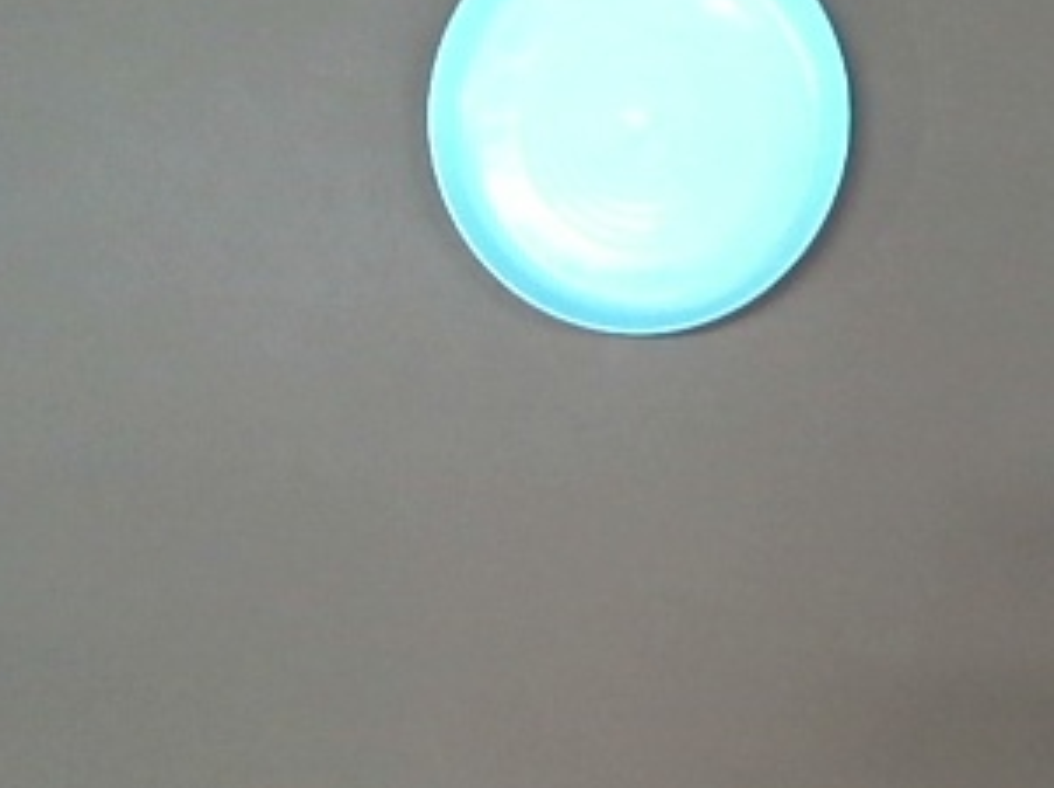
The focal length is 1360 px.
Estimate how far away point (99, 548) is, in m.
0.646
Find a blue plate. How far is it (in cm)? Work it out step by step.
Pixel: (639, 110)
Endpoints: (450, 22), (829, 211)
Apparent size = √((829 − 450)² + (211 − 22)²) = 424 px
Real size ≈ 18.5 cm
Distance = focal length × real size / apparent size = 1360 × 18.5 / 424 = 59.3 cm
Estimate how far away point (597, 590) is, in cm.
63.7
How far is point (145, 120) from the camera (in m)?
0.619
